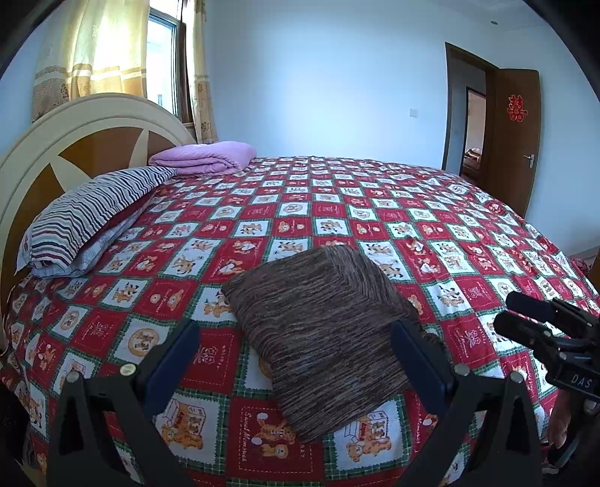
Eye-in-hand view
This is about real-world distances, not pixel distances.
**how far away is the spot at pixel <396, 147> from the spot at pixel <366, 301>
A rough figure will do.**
The actual distance between the spot at pixel <366, 301> and the spot at pixel <396, 147> is close to 234 cm.

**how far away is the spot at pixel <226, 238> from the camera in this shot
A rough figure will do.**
Along the camera's viewing axis, the spot at pixel <226, 238> is 51 cm out.

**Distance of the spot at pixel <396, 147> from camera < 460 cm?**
Yes

